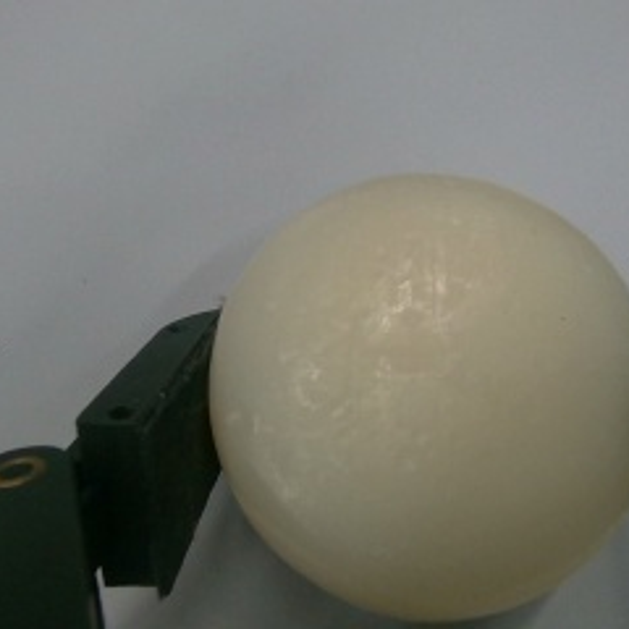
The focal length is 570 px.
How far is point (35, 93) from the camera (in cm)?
13.7
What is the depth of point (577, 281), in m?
0.074
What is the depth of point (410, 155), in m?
0.132
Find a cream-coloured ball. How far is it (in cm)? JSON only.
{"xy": [433, 394], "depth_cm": 6.7}
